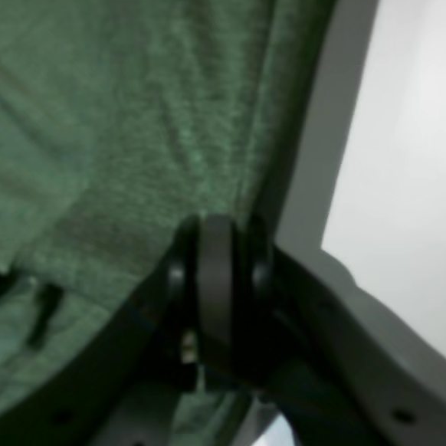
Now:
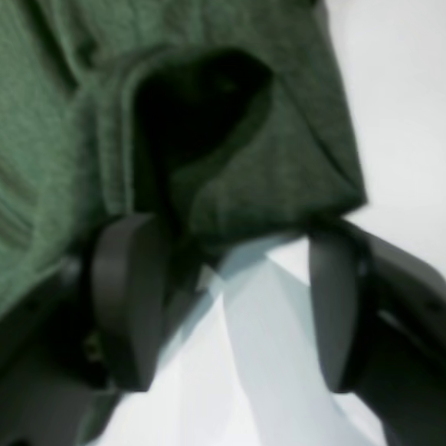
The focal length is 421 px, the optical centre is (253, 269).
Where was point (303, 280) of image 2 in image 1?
out of view
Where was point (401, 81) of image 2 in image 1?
out of view
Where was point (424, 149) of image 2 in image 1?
out of view
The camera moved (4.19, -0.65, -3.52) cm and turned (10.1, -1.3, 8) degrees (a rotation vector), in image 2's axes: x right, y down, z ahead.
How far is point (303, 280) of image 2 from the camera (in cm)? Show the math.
In image 1: out of view, so can't triangulate
Depth ≈ 13.9 cm
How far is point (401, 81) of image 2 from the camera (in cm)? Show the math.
In image 1: out of view, so can't triangulate
Depth ≈ 12.3 cm
